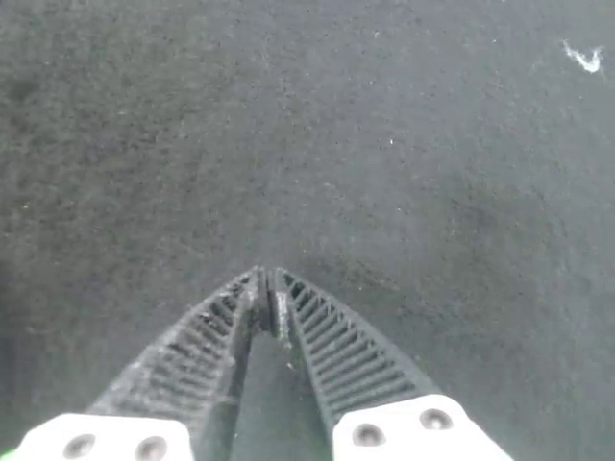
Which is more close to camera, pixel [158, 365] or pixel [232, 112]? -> pixel [158, 365]
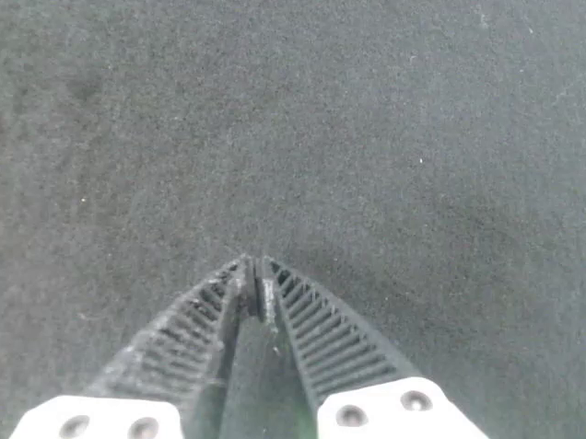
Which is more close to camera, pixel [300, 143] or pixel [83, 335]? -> pixel [83, 335]
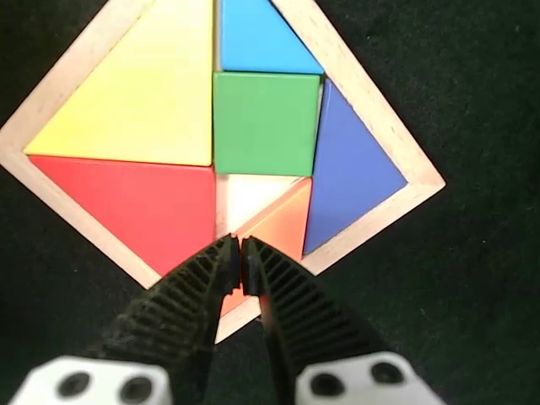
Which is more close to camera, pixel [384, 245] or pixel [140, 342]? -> pixel [140, 342]
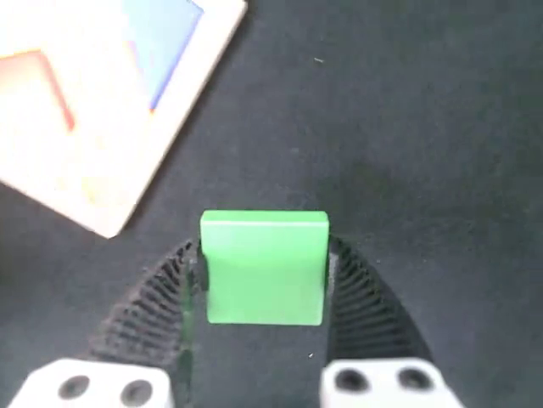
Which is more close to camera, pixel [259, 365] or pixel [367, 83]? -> pixel [367, 83]
